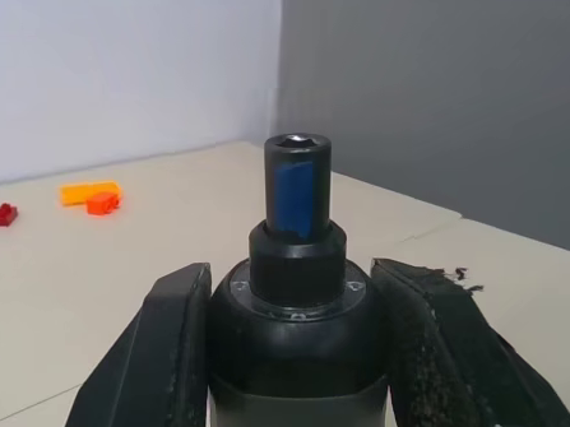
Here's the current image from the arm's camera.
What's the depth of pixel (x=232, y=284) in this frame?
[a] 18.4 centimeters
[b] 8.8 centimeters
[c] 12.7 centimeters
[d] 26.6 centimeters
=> [b] 8.8 centimeters
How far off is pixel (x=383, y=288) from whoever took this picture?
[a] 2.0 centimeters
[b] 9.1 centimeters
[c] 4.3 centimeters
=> [b] 9.1 centimeters
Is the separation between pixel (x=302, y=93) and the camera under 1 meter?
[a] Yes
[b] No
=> [a] Yes
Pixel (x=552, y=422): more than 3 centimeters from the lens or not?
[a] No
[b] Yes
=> [b] Yes
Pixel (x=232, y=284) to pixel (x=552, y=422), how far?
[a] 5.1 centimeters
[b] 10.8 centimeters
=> [a] 5.1 centimeters
